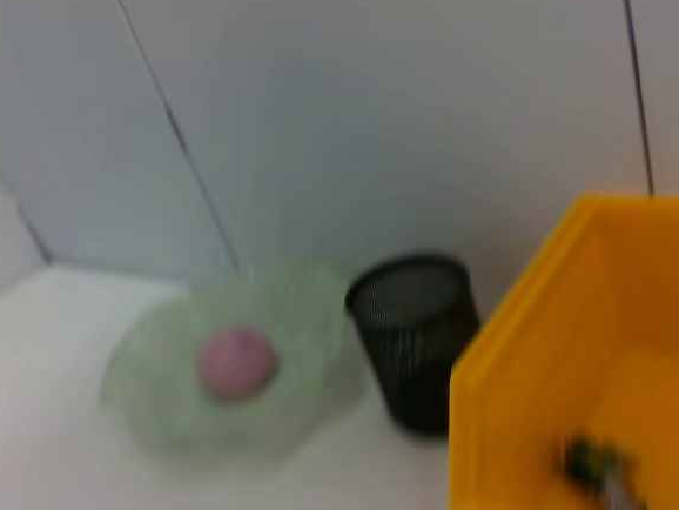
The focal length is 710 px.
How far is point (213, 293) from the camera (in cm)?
66.6
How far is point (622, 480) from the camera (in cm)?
39.0
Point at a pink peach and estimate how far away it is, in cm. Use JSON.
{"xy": [236, 364], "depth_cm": 56.5}
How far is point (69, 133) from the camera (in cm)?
78.2
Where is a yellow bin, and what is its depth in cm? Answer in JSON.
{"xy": [550, 404], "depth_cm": 42.5}
